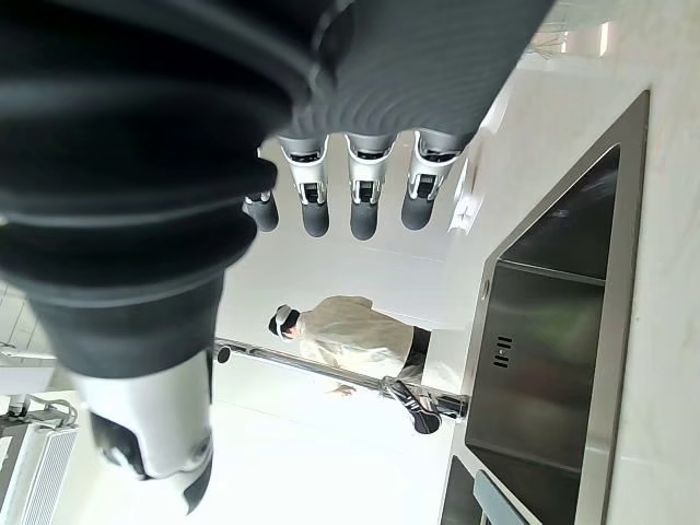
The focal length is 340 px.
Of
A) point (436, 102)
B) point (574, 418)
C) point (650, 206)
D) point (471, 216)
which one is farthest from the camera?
point (471, 216)

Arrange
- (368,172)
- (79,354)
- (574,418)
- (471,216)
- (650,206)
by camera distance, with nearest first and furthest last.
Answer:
(79,354) < (368,172) < (650,206) < (574,418) < (471,216)

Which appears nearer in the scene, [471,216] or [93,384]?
[93,384]

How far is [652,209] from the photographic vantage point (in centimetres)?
19.7

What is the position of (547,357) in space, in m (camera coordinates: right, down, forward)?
(0.286, 0.104, 0.462)

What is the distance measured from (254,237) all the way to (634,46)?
352 millimetres

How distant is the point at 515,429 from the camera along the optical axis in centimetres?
45.4

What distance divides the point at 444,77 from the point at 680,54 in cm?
24.3

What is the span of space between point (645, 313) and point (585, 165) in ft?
0.470

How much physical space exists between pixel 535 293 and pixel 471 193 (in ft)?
1.776

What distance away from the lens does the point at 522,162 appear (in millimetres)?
534

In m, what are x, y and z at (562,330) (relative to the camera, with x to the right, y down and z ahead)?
(0.307, 0.069, 0.464)

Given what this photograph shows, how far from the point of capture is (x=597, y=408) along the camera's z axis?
0.205 metres

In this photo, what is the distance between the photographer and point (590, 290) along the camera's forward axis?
46.5cm

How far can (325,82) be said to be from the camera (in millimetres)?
62

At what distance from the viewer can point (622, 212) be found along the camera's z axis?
220 mm

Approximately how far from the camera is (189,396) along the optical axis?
6.1 centimetres

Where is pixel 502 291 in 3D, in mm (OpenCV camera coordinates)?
(240, 17, 490)

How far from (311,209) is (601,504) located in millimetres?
217

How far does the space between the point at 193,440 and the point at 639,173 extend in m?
0.276

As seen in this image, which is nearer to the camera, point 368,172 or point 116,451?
point 116,451

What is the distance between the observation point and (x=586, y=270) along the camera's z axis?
44.9cm

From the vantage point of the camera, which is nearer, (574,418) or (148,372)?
(148,372)
